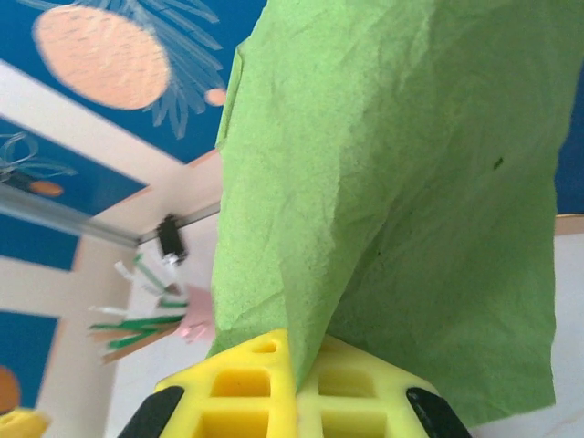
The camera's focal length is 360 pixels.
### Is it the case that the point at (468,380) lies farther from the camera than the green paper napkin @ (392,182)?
yes

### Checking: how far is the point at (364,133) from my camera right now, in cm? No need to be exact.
Close to 8cm.

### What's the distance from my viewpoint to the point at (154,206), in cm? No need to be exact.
That's 88cm.

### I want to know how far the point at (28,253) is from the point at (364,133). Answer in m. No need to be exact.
roughly 0.96m

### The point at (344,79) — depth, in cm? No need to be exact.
It's roughly 8cm from the lens.

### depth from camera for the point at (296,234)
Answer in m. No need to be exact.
Somewhere near 0.08m.

